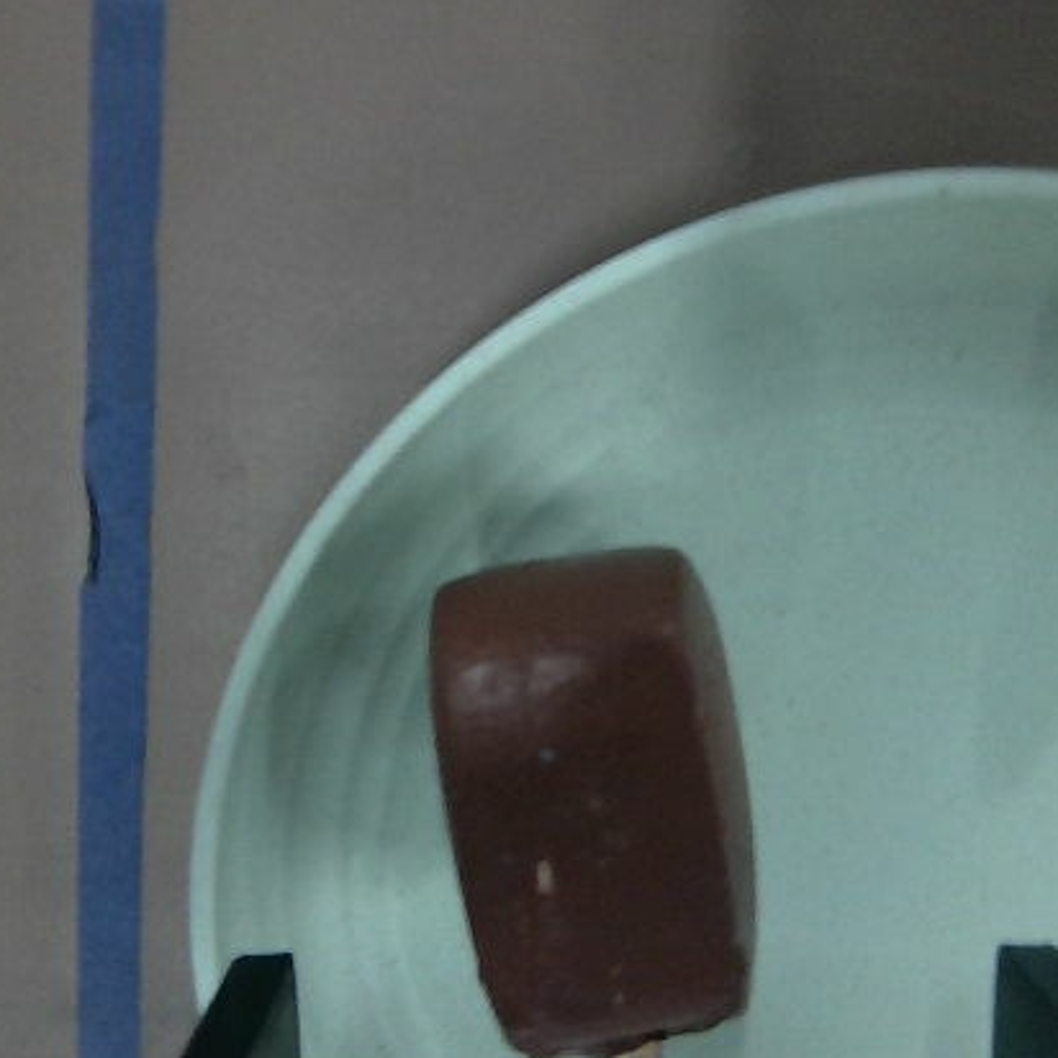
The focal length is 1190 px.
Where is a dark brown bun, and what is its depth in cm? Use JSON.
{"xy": [591, 833], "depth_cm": 13.6}
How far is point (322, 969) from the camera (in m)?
0.176
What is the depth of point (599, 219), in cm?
16.5
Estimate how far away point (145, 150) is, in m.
0.164
